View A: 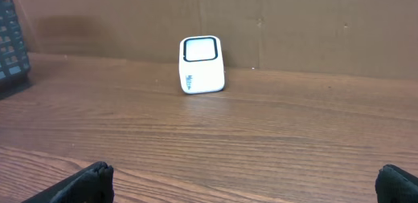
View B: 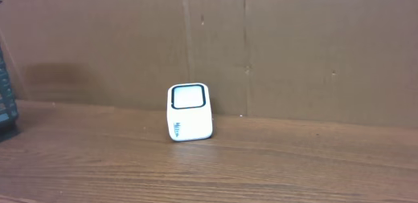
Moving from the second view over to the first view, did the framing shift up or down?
Down.
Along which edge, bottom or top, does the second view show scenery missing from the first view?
Top.
